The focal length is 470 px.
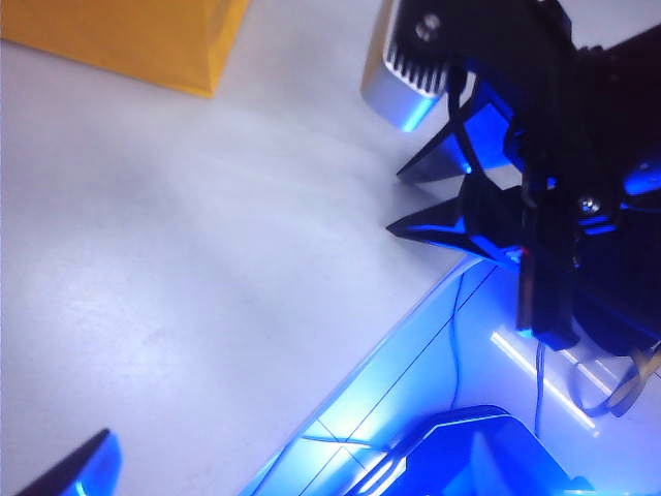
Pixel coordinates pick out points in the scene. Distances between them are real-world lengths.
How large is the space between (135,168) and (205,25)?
3.34 inches

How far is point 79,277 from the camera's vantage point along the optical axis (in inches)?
9.21

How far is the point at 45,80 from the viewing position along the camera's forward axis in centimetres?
26.6

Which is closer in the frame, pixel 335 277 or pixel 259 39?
pixel 335 277

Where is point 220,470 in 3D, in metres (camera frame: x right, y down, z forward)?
(-0.054, 0.101, 0.215)

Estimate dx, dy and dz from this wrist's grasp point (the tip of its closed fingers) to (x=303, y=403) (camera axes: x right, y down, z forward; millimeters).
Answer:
(-8, 38, 136)

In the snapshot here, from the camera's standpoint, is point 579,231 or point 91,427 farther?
point 91,427

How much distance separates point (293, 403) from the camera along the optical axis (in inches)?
9.05

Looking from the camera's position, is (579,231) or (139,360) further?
(139,360)

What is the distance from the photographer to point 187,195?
25.7cm

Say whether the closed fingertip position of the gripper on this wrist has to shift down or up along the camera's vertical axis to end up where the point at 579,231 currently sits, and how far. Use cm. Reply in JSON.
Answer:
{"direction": "up", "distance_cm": 4.4}

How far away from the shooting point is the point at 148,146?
0.263 m

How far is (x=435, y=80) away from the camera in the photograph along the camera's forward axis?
158 millimetres

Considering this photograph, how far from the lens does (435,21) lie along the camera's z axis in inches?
5.86

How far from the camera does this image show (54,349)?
22.2 centimetres

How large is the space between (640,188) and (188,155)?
21.7 cm

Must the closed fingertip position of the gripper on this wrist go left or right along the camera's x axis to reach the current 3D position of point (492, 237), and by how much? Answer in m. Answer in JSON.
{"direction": "right", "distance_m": 0.068}

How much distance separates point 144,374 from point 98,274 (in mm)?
56

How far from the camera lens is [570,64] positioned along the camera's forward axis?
6.62 inches

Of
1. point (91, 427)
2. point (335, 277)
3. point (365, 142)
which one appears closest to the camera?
point (91, 427)

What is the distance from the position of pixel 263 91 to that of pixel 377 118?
71mm

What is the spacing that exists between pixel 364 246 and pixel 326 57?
0.130m

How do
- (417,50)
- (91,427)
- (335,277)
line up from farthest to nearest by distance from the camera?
(335,277) > (91,427) > (417,50)

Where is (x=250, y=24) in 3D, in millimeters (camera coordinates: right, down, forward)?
(-57, -144, 302)

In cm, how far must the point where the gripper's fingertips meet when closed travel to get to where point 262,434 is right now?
14.0

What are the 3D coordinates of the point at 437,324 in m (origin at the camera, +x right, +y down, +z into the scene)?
(0.054, 0.042, 0.257)
